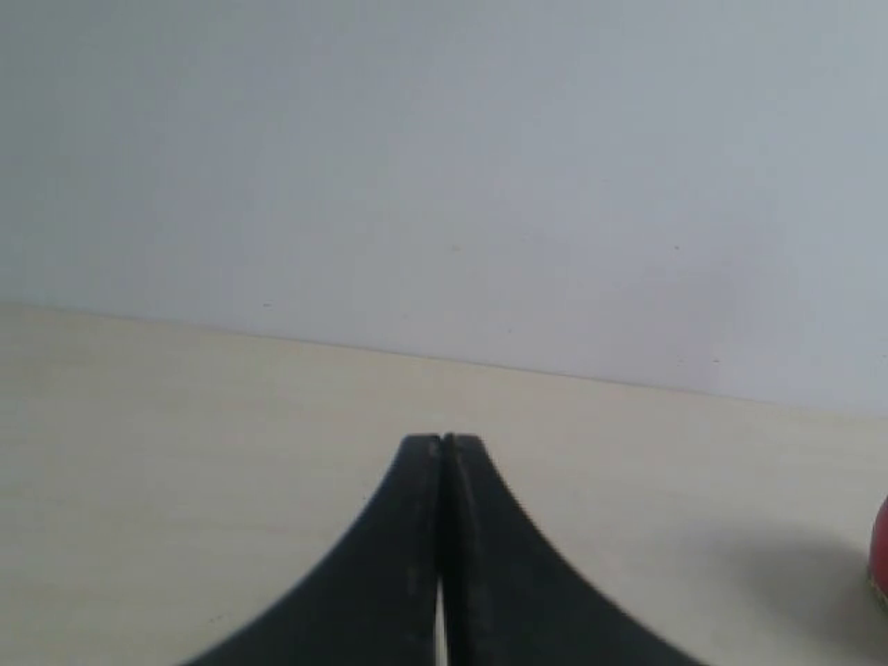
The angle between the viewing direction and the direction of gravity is 68 deg.
